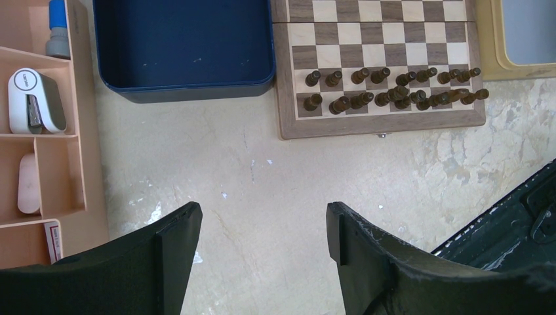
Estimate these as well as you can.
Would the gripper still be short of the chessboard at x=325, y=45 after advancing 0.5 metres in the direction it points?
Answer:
No.
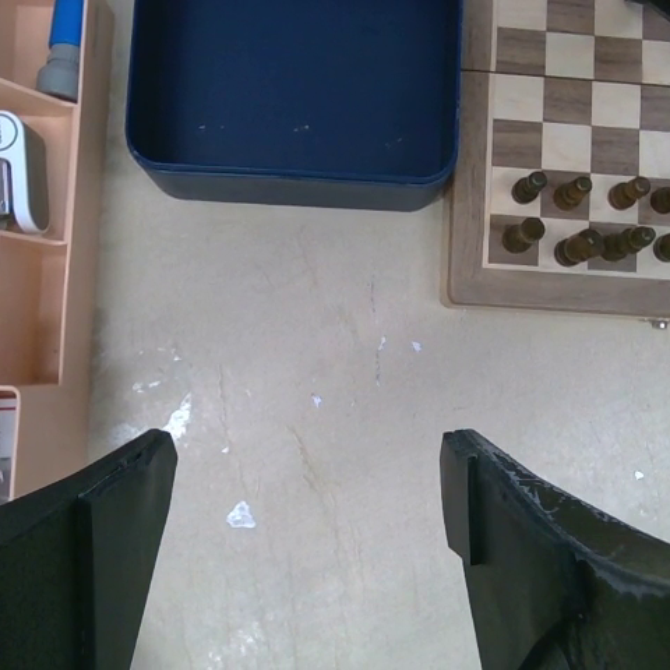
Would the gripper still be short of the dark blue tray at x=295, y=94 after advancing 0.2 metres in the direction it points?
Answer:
Yes.
